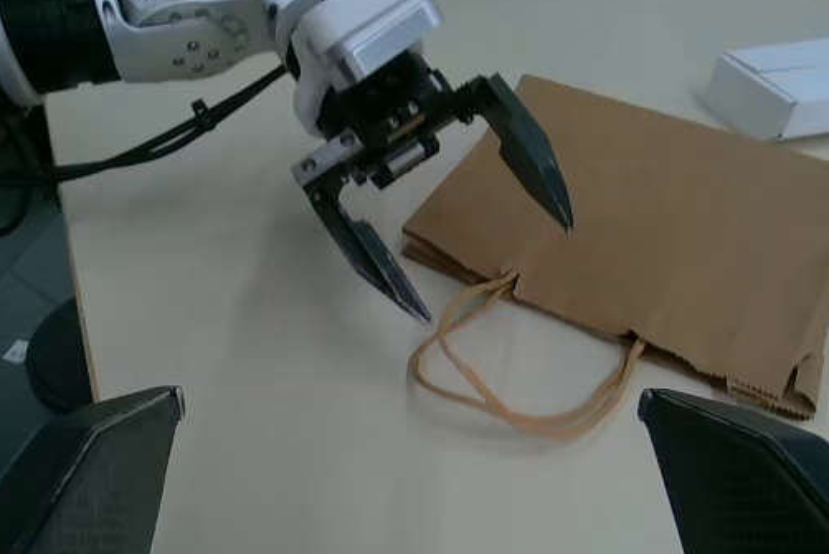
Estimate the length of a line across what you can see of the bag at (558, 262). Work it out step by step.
True size: about 20.7 cm
Edge pixels: (409, 220), (824, 337)
Size in pixels = sqrt((824 - 409)^2 + (337 - 220)^2) = 431 px
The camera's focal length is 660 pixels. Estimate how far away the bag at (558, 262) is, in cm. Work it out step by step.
Depth = focal length * true size / size in pixels = 660 * 20.7 / 431 = 31.7 cm
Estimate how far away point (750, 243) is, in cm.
33.2
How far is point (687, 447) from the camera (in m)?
0.090
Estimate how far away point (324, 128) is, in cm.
28.4
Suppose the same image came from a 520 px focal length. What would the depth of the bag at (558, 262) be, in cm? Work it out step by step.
Depth = focal length * true size / size in pixels = 520 * 20.7 / 431 = 25.0 cm
